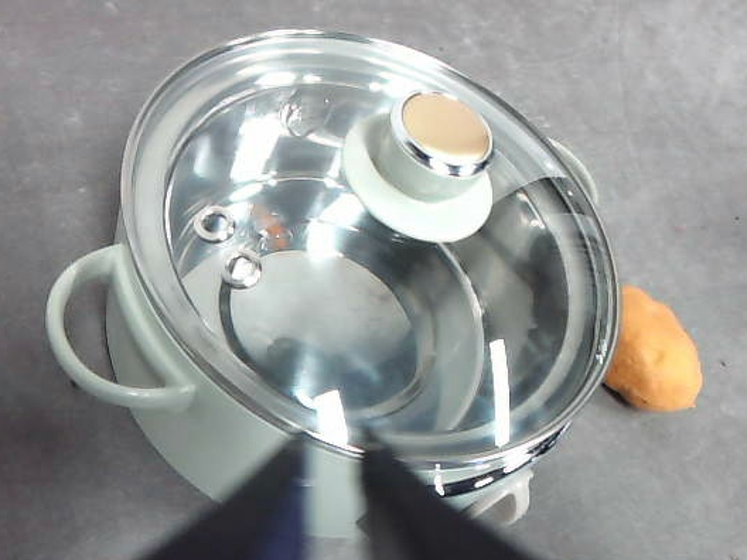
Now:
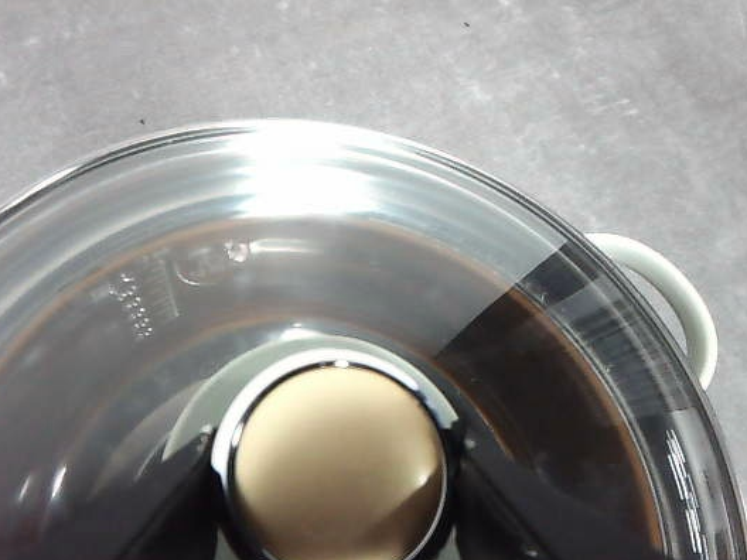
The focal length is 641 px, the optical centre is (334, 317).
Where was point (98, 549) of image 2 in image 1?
on the gripper
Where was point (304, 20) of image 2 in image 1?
[332, 20]
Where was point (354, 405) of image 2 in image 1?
[452, 100]
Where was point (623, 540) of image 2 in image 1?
on the gripper
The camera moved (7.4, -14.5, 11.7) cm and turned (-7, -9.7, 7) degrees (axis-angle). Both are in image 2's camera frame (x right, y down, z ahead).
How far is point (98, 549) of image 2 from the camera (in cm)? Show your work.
Match in image 1: it moves with the camera, so can't triangulate
Depth by eye ≈ 8.4 cm
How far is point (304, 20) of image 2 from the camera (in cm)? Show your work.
Match in image 1: (332, 20)
Lens distortion: small
Corrected for the turn = (332, 20) rotated by (7, 9.7, -7) degrees = (401, -89)
Disparity in y = -89 − 20 = -109 px
Pixels from centre = -89 − 317 = -406 px
Depth = (focal length × move down − pixels from centre × move ahead) ÷ disparity = (641 × (-14.5) − (-406) × 11.7) ÷ (-109) = (-9294.5 − (-4750.2)) ÷ (-109) = -4544.3 ÷ (-109) = 41.7 cm
